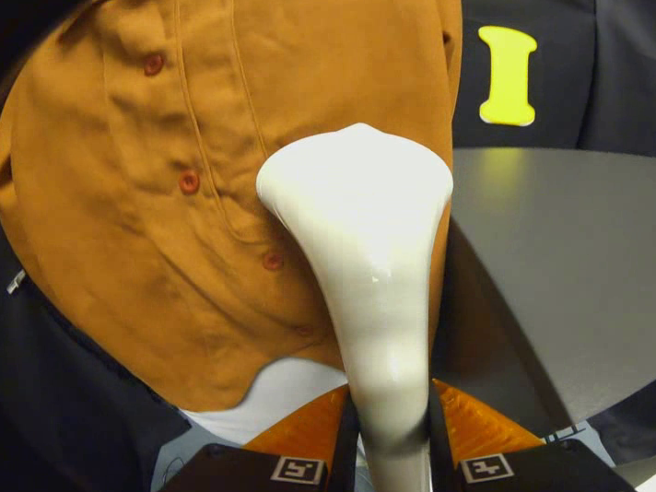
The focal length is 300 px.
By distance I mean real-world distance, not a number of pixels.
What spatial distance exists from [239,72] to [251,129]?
0.043m

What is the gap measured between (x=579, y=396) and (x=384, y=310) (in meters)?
0.098

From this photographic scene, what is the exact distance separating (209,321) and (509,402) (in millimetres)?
236

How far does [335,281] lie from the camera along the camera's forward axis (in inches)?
5.01

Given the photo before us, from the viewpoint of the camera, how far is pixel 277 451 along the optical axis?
0.077 meters

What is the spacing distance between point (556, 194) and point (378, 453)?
0.868 feet

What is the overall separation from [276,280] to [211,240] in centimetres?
6.0

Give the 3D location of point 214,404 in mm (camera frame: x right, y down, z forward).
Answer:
(-152, 213, 304)

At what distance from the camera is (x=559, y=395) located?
0.081m

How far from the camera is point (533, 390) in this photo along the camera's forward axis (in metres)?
0.099

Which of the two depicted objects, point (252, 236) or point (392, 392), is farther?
point (252, 236)

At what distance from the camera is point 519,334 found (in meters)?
0.119

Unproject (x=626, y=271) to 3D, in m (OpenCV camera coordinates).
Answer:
(0.186, 0.016, 0.120)

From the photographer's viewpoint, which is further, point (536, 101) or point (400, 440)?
point (536, 101)

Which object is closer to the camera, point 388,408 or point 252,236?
point 388,408

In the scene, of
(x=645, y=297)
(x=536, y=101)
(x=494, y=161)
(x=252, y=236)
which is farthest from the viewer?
(x=536, y=101)

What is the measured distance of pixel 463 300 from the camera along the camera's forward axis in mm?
199

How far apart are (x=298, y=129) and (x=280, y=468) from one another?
0.602ft

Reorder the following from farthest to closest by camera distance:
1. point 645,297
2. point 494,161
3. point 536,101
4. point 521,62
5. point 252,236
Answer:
point 536,101, point 521,62, point 494,161, point 252,236, point 645,297

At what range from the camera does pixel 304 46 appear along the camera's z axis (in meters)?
0.137

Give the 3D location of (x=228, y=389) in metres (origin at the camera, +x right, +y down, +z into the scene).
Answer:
(-0.120, 0.178, 0.290)

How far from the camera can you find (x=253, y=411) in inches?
12.25

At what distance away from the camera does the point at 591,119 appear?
1.844 ft
